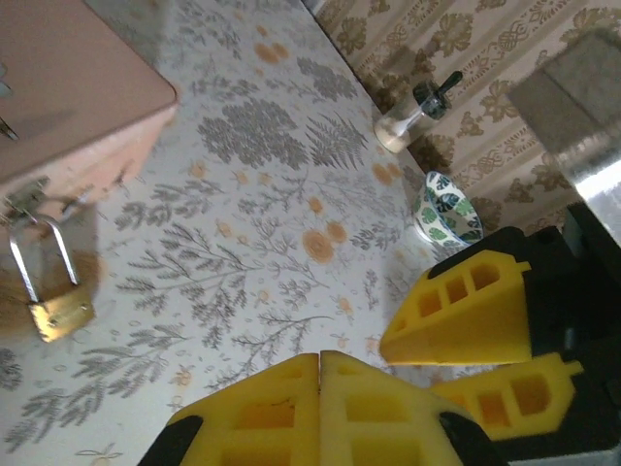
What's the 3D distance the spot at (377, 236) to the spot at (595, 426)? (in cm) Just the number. 39.2
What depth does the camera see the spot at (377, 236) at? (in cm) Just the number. 48.0
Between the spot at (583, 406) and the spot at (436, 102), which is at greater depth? spot at (436, 102)
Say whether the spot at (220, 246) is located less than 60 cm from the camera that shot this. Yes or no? yes
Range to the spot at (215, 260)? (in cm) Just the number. 31.5
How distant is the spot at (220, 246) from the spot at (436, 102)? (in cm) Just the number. 39.7
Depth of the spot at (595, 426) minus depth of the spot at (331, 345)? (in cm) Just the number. -25.6
